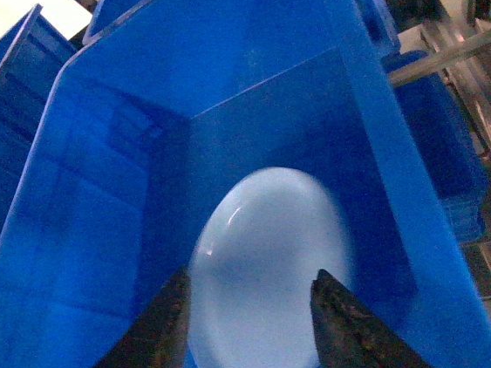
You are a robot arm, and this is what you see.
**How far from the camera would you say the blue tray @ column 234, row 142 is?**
17 inches

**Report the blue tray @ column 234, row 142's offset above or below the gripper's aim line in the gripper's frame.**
down 4 inches

